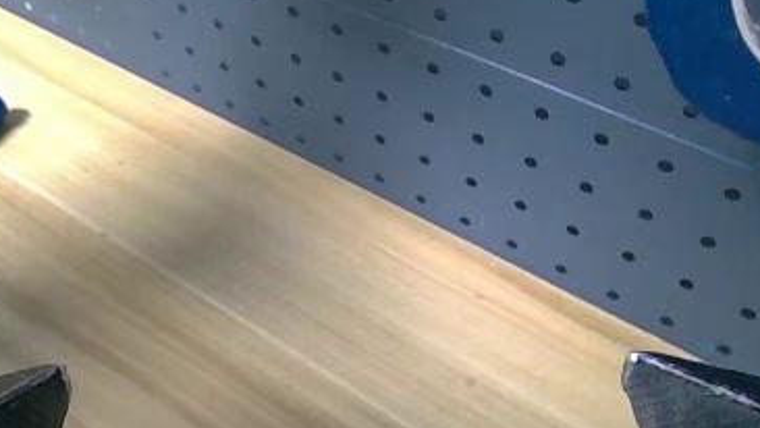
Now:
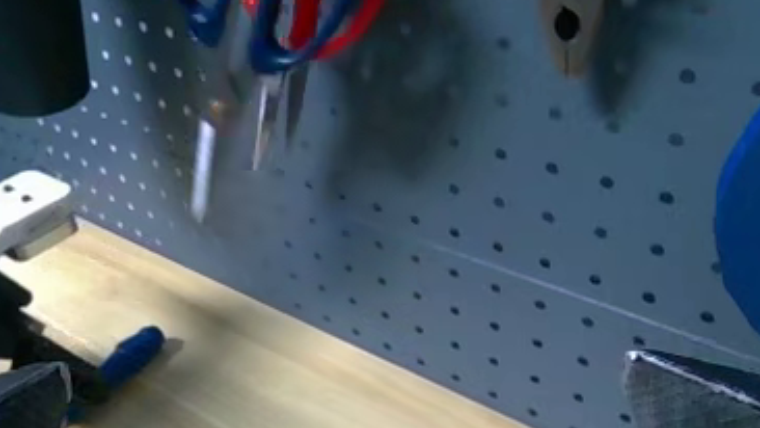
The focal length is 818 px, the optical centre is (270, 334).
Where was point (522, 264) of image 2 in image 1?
[415, 17]
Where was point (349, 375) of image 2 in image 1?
[219, 153]
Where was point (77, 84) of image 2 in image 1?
out of view
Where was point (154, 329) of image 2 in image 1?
out of view
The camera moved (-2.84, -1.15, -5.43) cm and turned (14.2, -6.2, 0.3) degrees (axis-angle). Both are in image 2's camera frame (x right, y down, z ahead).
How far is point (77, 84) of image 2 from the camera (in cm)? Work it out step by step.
Match in image 1: out of view, so can't triangulate
Depth ≈ 46.4 cm
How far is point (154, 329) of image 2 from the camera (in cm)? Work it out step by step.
Match in image 1: out of view, so can't triangulate
Depth ≈ 54.4 cm
